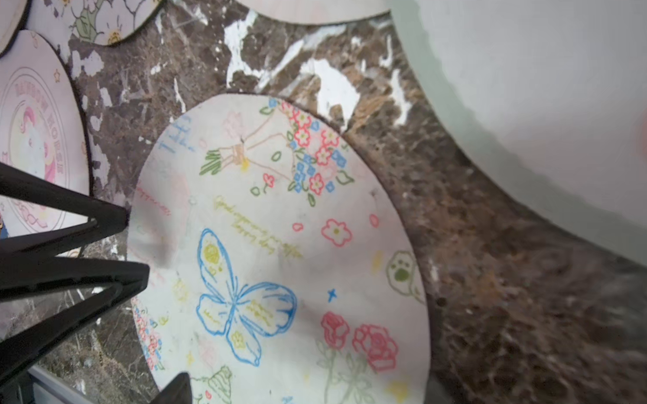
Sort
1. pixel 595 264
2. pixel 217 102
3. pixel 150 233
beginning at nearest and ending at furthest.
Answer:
1. pixel 595 264
2. pixel 217 102
3. pixel 150 233

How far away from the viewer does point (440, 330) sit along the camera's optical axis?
0.322 ft

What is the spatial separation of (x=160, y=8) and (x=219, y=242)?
111mm

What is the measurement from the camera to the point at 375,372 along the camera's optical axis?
0.111 metres

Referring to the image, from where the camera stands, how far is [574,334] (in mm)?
83

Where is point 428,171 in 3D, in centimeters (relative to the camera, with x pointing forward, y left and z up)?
(9.3, -3.2, 0.9)

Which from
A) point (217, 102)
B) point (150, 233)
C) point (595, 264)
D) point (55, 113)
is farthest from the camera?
point (55, 113)

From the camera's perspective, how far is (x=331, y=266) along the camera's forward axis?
11.3cm

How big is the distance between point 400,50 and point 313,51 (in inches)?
1.23

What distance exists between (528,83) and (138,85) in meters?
0.173

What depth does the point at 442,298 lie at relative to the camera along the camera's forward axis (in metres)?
0.097

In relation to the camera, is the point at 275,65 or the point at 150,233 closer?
the point at 275,65

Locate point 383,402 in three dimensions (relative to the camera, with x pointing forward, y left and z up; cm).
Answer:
(11.1, -2.1, -6.8)

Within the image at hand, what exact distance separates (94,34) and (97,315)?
0.486ft

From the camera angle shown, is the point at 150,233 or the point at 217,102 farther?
the point at 150,233

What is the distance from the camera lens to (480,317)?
9.3 cm

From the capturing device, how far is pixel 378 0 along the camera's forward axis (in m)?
0.091

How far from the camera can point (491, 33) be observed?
0.080m

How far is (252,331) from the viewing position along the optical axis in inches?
5.32

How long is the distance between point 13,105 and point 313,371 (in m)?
0.309

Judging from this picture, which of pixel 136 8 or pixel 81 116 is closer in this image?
pixel 136 8

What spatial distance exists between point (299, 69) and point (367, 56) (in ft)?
0.086

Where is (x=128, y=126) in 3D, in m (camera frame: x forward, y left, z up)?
(0.159, 0.112, 0.041)
